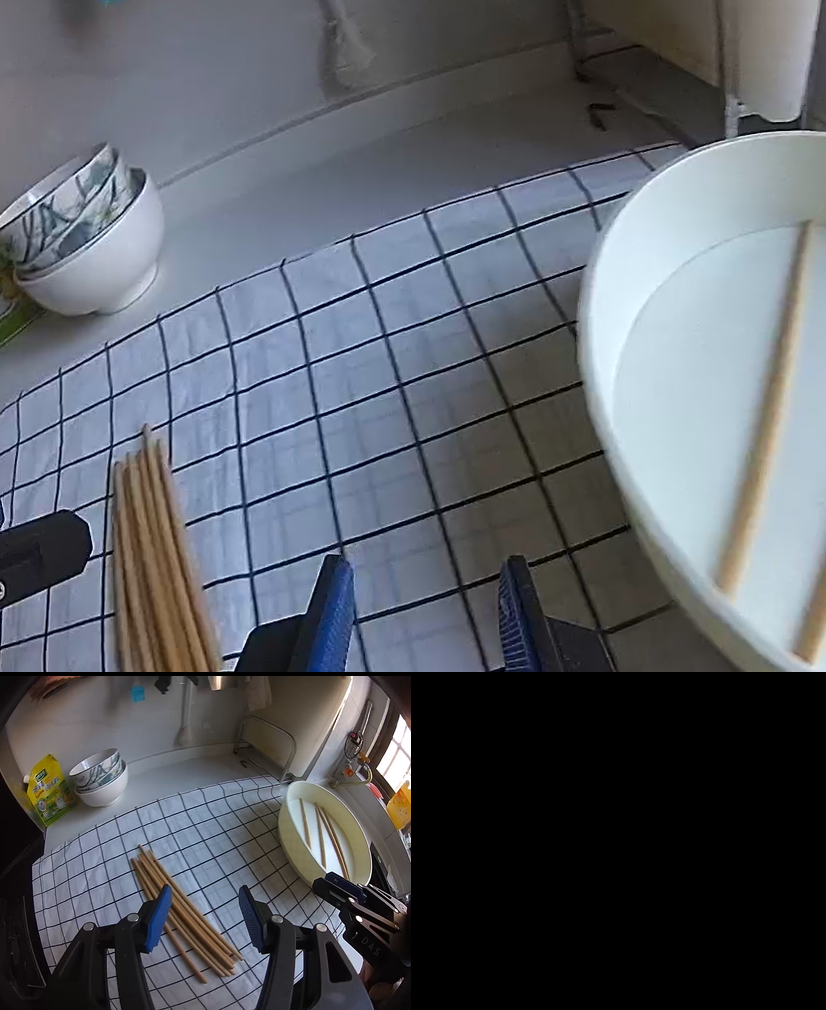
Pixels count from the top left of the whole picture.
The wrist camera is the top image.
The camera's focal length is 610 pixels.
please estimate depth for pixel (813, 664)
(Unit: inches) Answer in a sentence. From the lens, pixel (813, 664) is about 6.0 inches away.
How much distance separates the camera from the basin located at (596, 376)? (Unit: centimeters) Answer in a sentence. The basin located at (596, 376) has a depth from the camera of 19.4 centimeters.
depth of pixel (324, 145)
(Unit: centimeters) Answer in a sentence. Pixel (324, 145) sits 52.5 centimeters from the camera.
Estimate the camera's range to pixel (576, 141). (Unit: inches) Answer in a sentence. The estimated depth of pixel (576, 141) from the camera is 17.8 inches.
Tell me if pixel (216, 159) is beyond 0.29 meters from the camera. yes
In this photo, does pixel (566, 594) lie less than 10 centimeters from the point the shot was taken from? no
